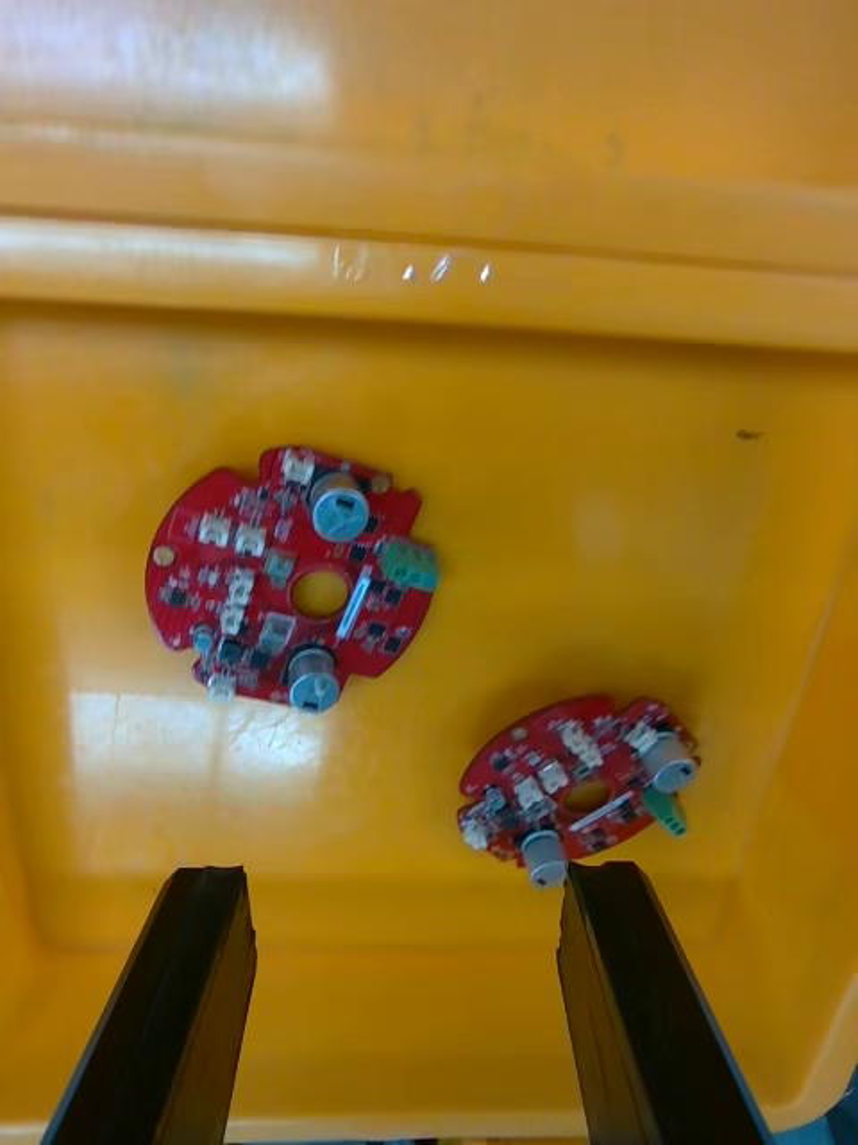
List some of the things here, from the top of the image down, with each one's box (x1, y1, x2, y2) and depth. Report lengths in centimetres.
- yellow plastic bin: [0, 0, 858, 1141]; 14.1 cm
- red circuit board: [145, 447, 431, 703]; 21.7 cm
- red circuit board: [458, 694, 699, 866]; 26.1 cm

